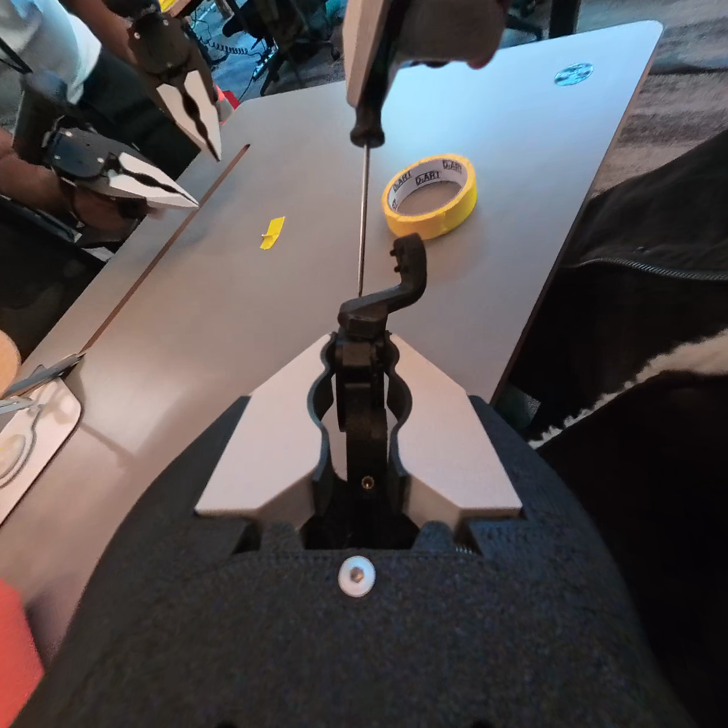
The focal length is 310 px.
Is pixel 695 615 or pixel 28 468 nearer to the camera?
pixel 695 615

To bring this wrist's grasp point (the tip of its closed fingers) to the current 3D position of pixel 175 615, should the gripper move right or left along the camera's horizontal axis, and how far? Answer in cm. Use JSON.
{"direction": "left", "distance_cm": 2.8}

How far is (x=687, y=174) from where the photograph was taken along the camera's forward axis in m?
0.219

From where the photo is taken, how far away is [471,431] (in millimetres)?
82

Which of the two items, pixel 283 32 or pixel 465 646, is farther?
pixel 283 32

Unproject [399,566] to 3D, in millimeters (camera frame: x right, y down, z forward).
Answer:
(6, 34, 51)

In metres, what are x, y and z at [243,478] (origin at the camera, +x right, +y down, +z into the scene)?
(-0.027, 0.026, 0.069)

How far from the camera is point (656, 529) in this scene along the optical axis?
16.7 cm

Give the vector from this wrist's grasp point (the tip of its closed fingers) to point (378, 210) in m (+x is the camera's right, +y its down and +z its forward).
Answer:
(0.017, -0.168, 0.211)

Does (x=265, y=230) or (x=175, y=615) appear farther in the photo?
(x=265, y=230)

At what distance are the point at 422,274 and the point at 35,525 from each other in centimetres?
52.7

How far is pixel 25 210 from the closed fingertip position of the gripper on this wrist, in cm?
106.1

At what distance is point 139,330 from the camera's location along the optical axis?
45.7cm

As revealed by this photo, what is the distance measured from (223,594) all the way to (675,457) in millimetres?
237

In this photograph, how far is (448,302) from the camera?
0.274 meters

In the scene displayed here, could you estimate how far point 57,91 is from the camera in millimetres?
320

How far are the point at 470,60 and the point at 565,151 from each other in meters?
0.209

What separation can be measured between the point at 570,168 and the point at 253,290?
360 mm

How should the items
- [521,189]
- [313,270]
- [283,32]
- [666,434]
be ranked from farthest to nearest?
[283,32] → [313,270] → [521,189] → [666,434]

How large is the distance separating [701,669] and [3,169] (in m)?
0.785

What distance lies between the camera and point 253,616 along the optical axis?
4.5 cm

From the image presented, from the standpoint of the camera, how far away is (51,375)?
18.30 inches

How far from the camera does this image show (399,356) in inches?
4.49

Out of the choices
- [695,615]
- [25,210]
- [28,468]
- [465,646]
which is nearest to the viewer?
[465,646]

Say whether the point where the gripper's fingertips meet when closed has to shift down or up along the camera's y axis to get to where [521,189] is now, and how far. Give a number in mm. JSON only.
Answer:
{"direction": "up", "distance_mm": 154}

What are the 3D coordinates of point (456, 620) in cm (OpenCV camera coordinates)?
(1.4, 3.8, 4.5)

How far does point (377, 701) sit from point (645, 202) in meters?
0.335
